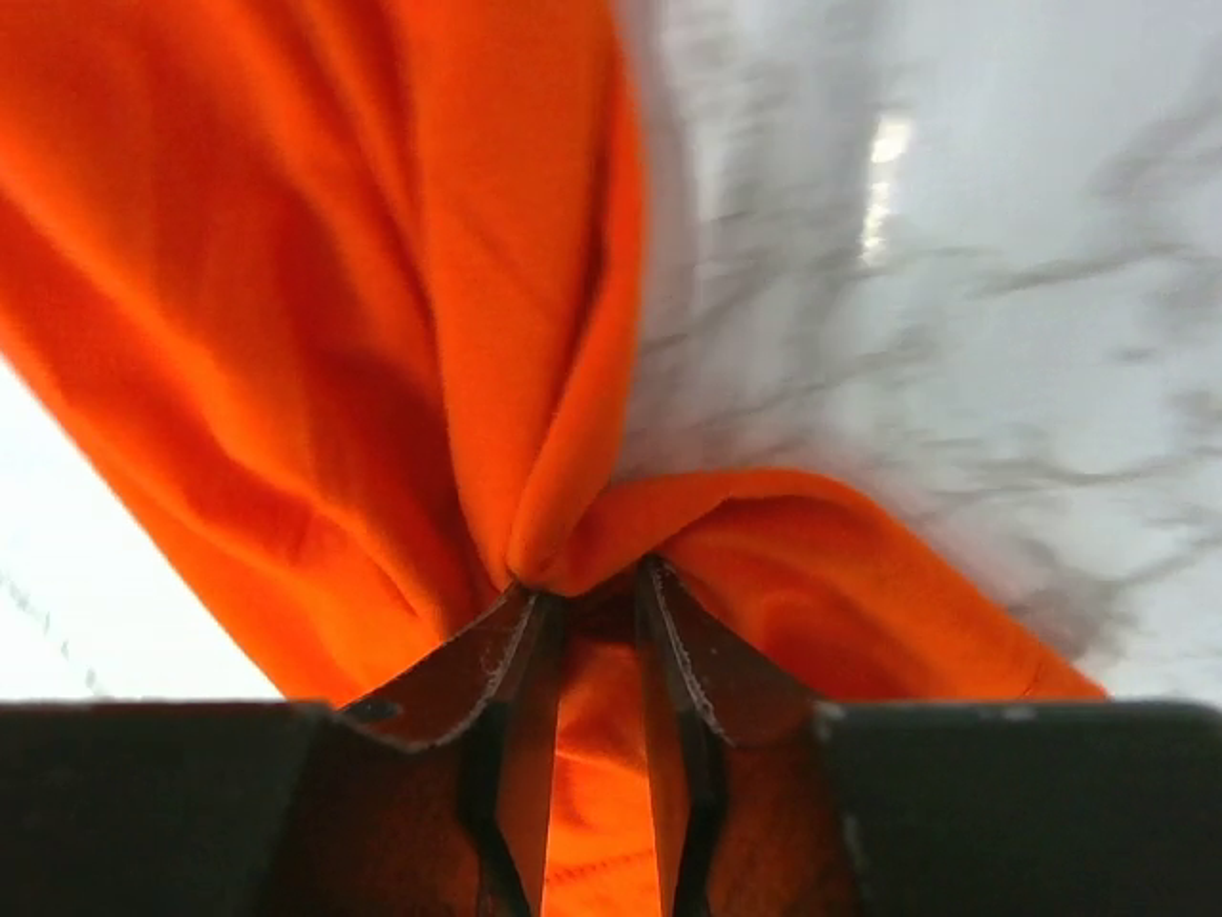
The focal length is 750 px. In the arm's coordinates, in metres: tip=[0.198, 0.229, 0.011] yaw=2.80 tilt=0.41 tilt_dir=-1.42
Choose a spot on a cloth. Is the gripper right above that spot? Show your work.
Cloth: at (325, 239)
Where the gripper would land: (597, 564)
Error right in the image: about -0.048 m
Error up in the image: about 0.061 m
Image right, in the arm's axes = (cos(yaw), sin(yaw)) = (cos(2.80), sin(2.80)) = (-0.942, 0.335)
Image up, in the arm's axes = (-sin(yaw), cos(yaw)) = (-0.335, -0.942)
Move = error right * image right + error up * image up = -0.048 * (-0.942, 0.335) + 0.061 * (-0.335, -0.942) = (0.025, -0.074) m
New position = tip + move = (0.198, 0.229) + (0.025, -0.074) = (0.223, 0.155) m
Distance to move = sqrt(0.025^2 + (-0.074)^2) = 0.078 m
Lined up (within 0.02 m)? 0.078 >= 0.02, so no
